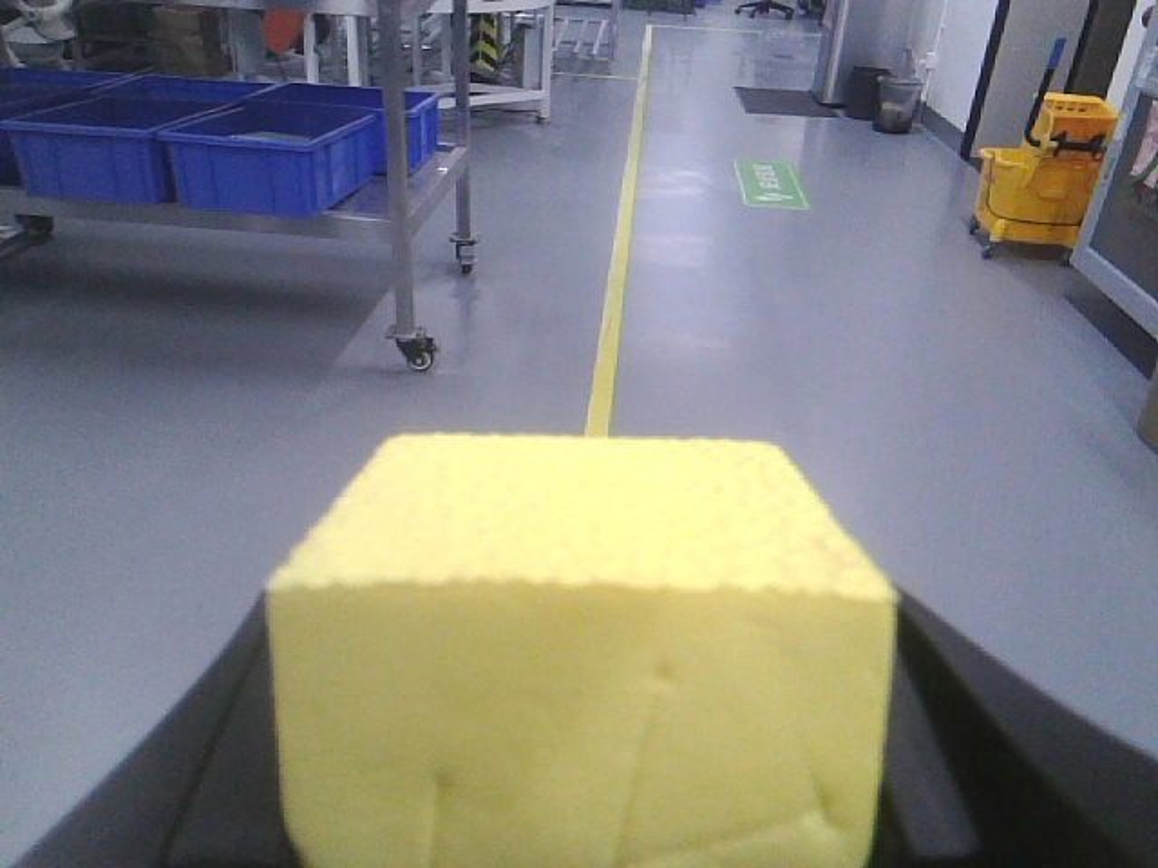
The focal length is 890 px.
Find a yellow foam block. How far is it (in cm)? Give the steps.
Location: (579, 599)
Edges: (272, 651), (892, 651)
Apparent size = 892 - 272 = 620 px
True size: about 5.1 cm
Depth = focal length * true size / apparent size = 890 * 5.1 / 620 = 7.3 cm
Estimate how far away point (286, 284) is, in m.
2.63
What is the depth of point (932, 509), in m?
1.80
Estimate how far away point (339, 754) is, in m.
0.08
